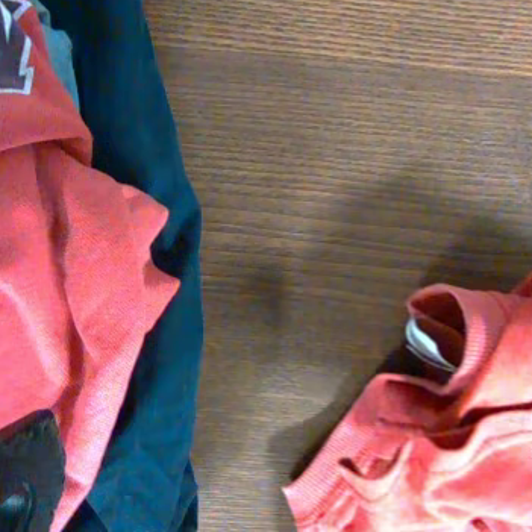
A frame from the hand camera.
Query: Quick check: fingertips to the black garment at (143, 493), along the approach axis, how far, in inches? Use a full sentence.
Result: Moving straight along its axis, the tool tip reaches the level of the black garment at (143, 493) after 1.5 inches.
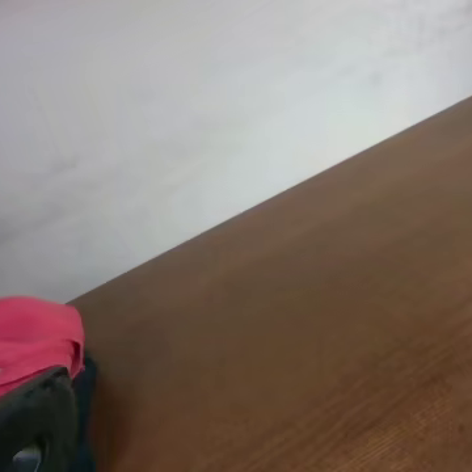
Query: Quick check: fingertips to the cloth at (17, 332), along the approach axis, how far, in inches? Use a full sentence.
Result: Moving straight along its axis, the tool tip reaches the level of the cloth at (17, 332) after 8.2 inches.
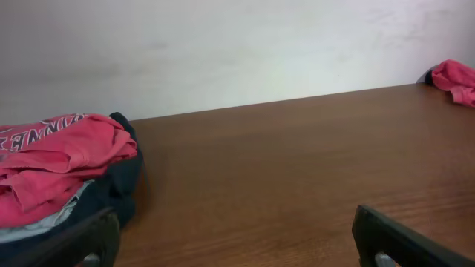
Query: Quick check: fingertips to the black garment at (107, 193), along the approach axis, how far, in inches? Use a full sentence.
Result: Moving straight along its axis, the tool tip reaches the level of the black garment at (107, 193) after 5.8 inches.
